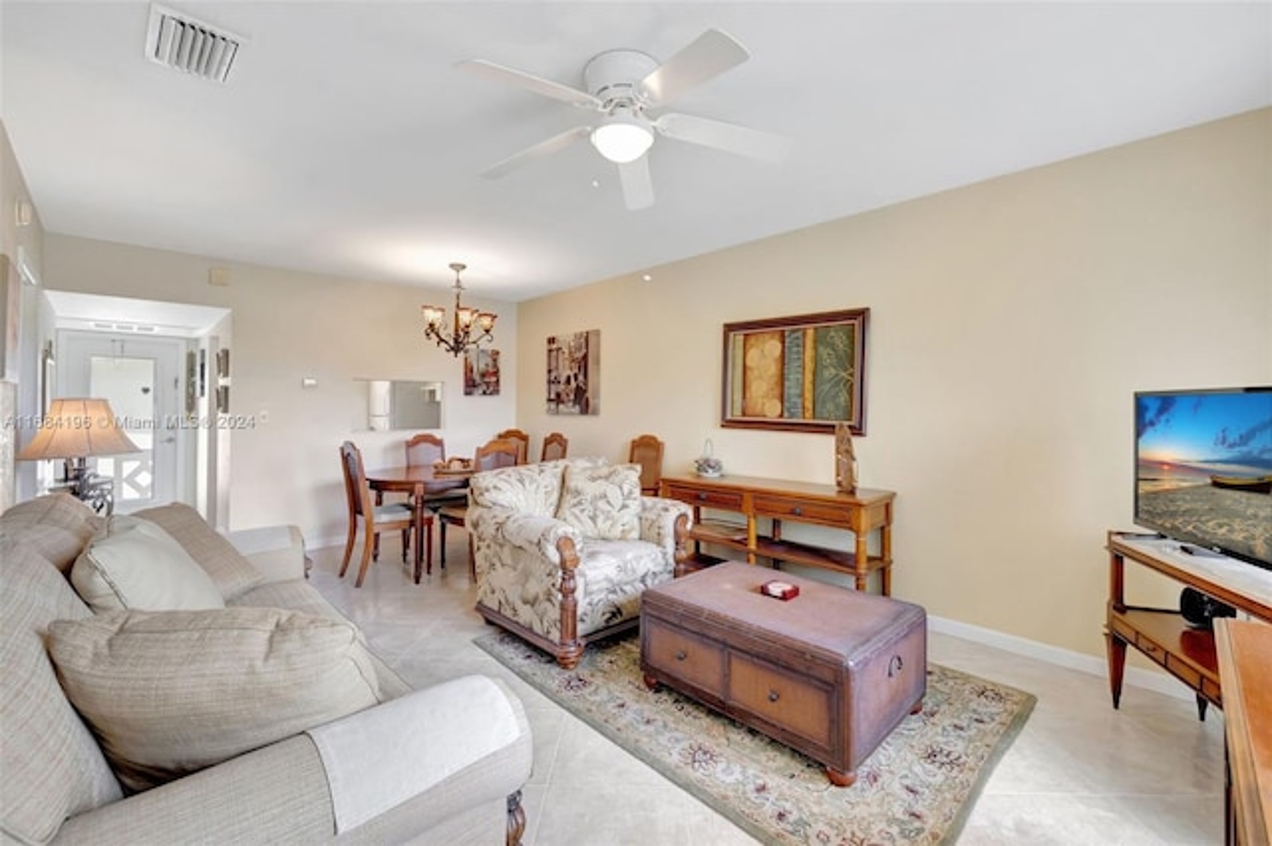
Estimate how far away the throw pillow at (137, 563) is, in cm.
138.6
